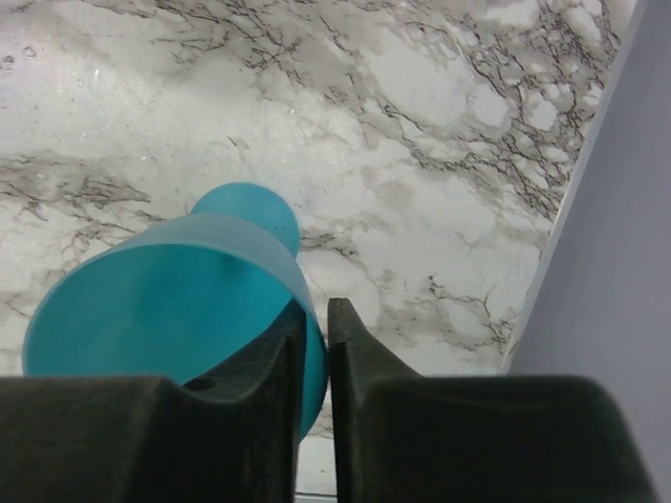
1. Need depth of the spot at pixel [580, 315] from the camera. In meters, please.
I'd estimate 0.324 m.
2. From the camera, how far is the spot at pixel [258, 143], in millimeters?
Depth: 267 mm.
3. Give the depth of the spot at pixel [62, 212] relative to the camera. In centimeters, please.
Around 25.3 cm.
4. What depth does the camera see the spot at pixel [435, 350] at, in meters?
0.330 m, roughly.
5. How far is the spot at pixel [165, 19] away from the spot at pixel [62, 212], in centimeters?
13.2 cm or so.
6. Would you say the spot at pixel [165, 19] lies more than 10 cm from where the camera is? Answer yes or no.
yes
